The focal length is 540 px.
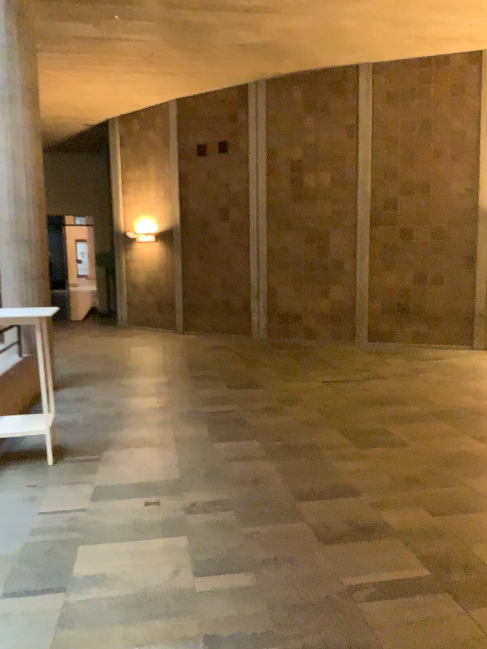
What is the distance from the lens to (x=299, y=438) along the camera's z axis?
4.66m

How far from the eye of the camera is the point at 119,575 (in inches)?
106

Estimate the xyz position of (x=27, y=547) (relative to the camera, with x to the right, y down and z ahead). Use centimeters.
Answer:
(-117, 126, 296)

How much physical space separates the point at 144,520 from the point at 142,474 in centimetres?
68

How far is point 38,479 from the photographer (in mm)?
3854

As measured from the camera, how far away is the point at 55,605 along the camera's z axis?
2461 millimetres

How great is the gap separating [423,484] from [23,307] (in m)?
3.30

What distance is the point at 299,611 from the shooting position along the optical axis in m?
2.40

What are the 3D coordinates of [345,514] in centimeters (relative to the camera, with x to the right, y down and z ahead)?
(62, 120, 329)

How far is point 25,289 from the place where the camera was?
434cm

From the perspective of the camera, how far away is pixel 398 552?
286 centimetres

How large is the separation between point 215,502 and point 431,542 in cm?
131

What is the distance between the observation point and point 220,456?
14.0ft

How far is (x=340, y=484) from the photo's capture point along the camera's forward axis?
3.73 m

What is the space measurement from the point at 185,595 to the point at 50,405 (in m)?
2.36

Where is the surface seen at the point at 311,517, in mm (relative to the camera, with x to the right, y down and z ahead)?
(419, 1205, 3268)
